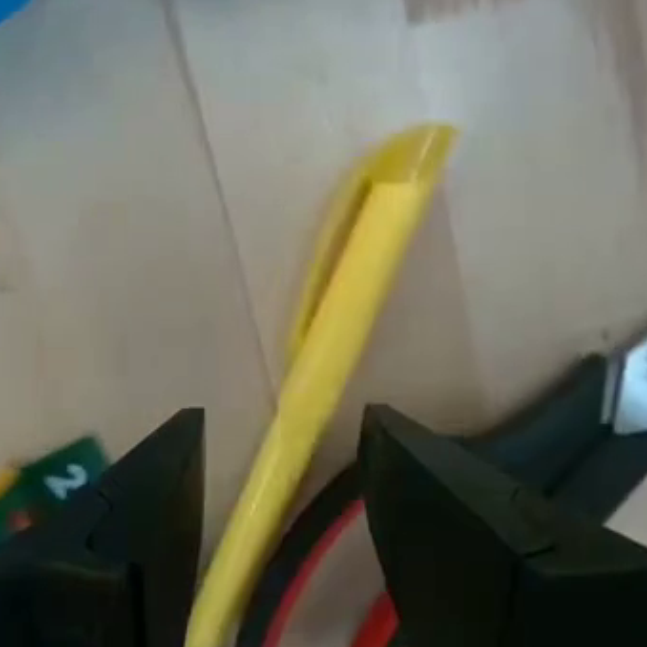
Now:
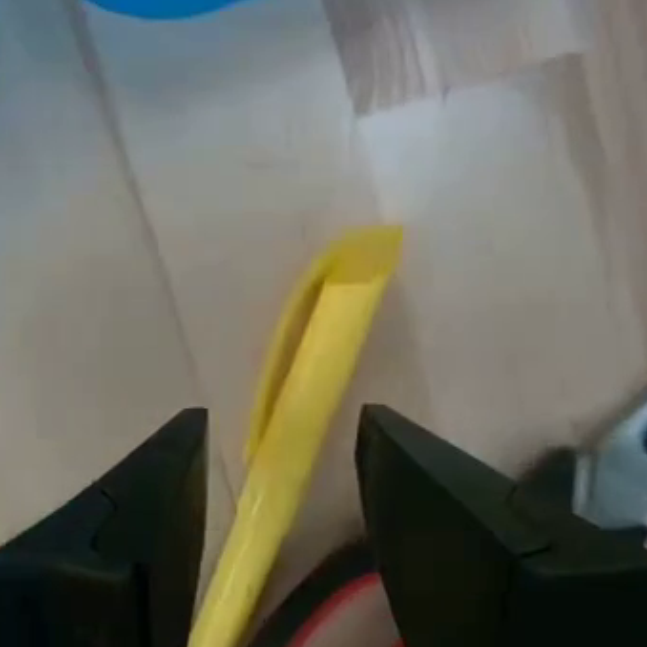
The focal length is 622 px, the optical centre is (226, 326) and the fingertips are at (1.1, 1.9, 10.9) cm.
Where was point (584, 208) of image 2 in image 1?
[625, 121]
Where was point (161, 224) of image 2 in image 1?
[215, 123]
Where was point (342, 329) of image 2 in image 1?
[389, 224]
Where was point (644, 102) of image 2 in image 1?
out of view
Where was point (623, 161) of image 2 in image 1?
out of view
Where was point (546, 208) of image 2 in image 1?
[588, 121]
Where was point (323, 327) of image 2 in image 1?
[370, 226]
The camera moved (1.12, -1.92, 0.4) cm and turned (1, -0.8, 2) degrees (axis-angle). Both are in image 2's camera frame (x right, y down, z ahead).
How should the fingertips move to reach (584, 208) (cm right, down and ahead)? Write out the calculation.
Match in image 1: (625, 121)
Lens distortion: small
With the camera's turn undone = (625, 121) rotated by (-1, 0.8, -2) degrees = (628, 117)
Shift in y = 117 − 208 = -91 px
Pixels from centre = 117 − 326 = -209 px
Depth = (focal length × move down − pixels from centre × move ahead) ÷ shift = (622 × (-1.92) − (-209) × 0.4) ÷ (-91) = (-1194.24 − (-83.6)) ÷ (-91) = -1110.64 ÷ (-91) = 12.2 cm
Right of the camera = (x − centre x) × depth ÷ focal length = (584 − 226) × 12.2 ÷ 622 = 7.0 cm
Down from the camera = (y − centre y) × depth ÷ focal length = (208 − 326) × 12.2 ÷ 622 = -2.3 cm
Offset = (right, down, depth) − fingertips = (7.0, -2.3, 12.2) − (1.1, 1.9, 10.9) = (5.9, -4.2, 1.3) cm
Is that point where the fingertips would close? no
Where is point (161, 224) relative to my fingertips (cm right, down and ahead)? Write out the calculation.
Match in image 1: (215, 123)
Lens distortion: small
With the camera's turn undone = (215, 123) rotated by (-1, 0.8, -2) degrees = (217, 135)
Shift in y = 135 − 224 = -89 px
Pixels from centre = 135 − 326 = -191 px
Depth = (focal length × move down − pixels from centre × move ahead) ÷ shift = (622 × (-1.92) − (-191) × 0.4) ÷ (-89) = (-1194.24 − (-76.4)) ÷ (-89) = -1117.84 ÷ (-89) = 12.6 cm
Right of the camera = (x − centre x) × depth ÷ focal length = (161 − 226) × 12.6 ÷ 622 = -1.3 cm
Down from the camera = (y − centre y) × depth ÷ focal length = (224 − 326) × 12.6 ÷ 622 = -2.1 cm
Offset = (right, down, depth) − fingertips = (-1.3, -2.1, 12.6) − (1.1, 1.9, 10.9) = (-2.4, -4.0, 1.7) cm
Is that point where the fingertips would close? no
